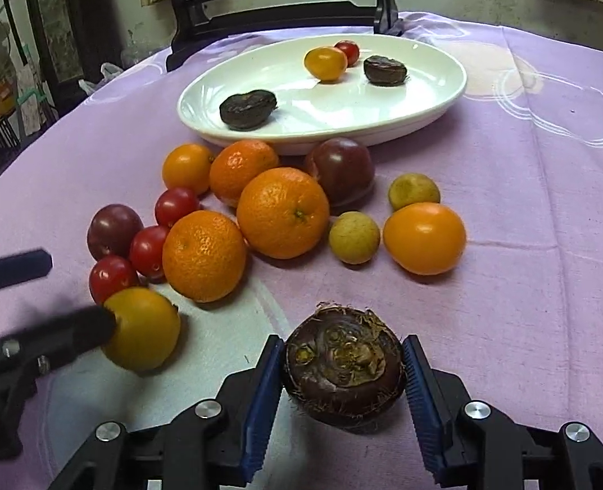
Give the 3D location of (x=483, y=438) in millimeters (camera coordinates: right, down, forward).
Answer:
(39, 43, 60)

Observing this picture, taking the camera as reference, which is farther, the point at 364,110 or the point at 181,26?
the point at 181,26

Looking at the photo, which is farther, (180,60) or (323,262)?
(180,60)

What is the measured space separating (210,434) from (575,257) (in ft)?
0.625

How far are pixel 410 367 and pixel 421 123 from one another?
0.172 m

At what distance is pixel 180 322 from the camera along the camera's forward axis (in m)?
0.153

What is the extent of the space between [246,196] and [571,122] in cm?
27.9

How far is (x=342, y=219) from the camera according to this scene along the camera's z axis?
6.54 inches

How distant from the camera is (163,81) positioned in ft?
1.426

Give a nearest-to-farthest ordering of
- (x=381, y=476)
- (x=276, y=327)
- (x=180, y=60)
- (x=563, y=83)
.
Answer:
(x=381, y=476) → (x=276, y=327) → (x=563, y=83) → (x=180, y=60)

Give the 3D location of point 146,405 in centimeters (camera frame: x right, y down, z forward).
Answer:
(-7.5, 7.4, 13.9)

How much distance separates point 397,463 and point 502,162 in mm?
201

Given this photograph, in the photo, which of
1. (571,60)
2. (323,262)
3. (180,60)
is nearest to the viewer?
(323,262)

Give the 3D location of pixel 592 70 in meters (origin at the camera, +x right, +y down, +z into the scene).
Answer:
(0.367, -0.237, 0.286)

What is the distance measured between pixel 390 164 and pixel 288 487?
199 mm

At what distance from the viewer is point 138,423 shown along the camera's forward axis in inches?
5.24

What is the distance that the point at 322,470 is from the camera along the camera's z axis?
110 mm

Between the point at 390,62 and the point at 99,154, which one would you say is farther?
the point at 99,154

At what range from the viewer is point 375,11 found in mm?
387

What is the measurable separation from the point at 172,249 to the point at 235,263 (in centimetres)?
3.2

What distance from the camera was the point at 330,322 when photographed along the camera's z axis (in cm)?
11.1

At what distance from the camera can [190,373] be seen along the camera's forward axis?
0.148 metres

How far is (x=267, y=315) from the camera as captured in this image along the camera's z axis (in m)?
0.162
